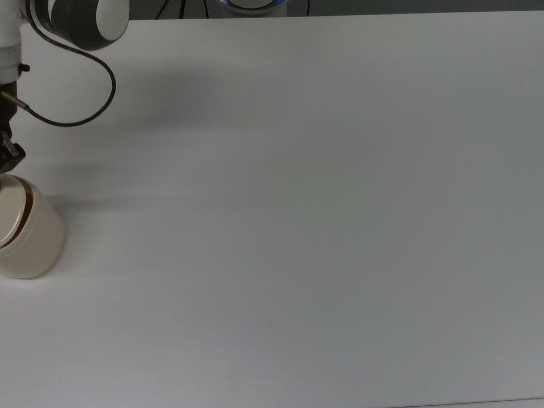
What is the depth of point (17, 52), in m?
0.621
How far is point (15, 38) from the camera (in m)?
0.609
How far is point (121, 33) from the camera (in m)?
0.651
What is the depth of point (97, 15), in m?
0.605
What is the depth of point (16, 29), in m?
0.609
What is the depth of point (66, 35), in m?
0.626
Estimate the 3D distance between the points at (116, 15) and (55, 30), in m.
0.085
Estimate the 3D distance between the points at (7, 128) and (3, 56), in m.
0.102
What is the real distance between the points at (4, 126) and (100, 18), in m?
0.194
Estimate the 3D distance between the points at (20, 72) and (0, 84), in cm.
2.8
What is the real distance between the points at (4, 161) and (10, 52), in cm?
14.5
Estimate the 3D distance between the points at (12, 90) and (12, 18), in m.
0.092
